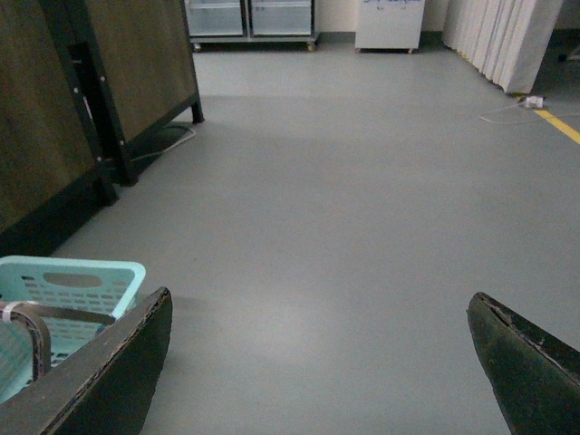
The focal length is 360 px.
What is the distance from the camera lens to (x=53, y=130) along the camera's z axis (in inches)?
35.01

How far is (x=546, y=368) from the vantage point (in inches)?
2.86

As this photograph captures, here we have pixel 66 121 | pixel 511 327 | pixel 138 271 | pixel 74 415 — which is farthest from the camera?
pixel 66 121

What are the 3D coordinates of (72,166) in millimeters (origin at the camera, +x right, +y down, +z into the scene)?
(-580, -148, 953)

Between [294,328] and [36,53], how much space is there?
2.830ft

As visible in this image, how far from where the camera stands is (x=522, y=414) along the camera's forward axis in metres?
0.08

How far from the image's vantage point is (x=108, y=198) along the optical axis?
3.651 ft

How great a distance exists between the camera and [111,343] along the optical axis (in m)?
0.07

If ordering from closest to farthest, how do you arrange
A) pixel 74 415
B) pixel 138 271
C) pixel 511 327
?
pixel 74 415, pixel 511 327, pixel 138 271

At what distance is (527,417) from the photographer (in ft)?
0.26

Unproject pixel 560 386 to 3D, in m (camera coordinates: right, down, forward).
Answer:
(0.052, 0.032, 0.069)

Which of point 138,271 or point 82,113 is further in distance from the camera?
point 82,113

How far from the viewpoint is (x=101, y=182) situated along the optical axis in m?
1.08

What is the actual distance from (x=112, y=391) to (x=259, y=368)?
626mm

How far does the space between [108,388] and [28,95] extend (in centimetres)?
99.5

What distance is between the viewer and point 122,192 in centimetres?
118.6

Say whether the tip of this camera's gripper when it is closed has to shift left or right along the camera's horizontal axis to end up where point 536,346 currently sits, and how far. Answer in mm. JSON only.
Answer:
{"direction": "right", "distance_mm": 44}

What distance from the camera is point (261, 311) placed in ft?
2.50

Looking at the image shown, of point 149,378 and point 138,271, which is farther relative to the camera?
point 138,271

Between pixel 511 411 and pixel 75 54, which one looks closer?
pixel 511 411

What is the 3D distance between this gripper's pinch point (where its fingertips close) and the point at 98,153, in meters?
1.13

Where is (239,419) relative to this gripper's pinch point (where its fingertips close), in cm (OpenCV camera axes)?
(-8.9, 29.6, 47.8)

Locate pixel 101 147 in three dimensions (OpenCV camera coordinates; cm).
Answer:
(-58.7, -23.3, 111.7)

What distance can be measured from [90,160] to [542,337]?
3.768ft

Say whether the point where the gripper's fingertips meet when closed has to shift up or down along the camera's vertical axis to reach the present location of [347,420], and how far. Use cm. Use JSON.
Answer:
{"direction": "down", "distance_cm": 29.4}

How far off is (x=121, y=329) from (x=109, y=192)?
3.823ft

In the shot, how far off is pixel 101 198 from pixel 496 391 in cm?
120.9
